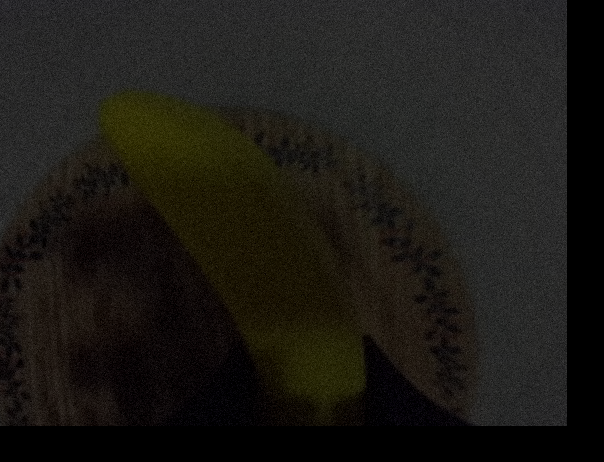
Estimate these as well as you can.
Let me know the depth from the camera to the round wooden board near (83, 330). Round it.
0.24 metres
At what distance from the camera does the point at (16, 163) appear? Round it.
0.25 metres
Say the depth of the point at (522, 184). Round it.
0.26 metres
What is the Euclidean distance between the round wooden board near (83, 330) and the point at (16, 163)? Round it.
0.12 metres
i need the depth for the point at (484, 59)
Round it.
0.26 metres
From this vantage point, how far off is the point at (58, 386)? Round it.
0.24 metres
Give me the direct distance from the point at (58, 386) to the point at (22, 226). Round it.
0.11 metres
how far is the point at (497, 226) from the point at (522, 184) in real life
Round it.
0.03 metres
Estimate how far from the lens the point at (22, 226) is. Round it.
0.24 metres
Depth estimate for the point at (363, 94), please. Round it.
0.25 metres
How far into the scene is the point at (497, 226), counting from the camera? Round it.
0.26 metres
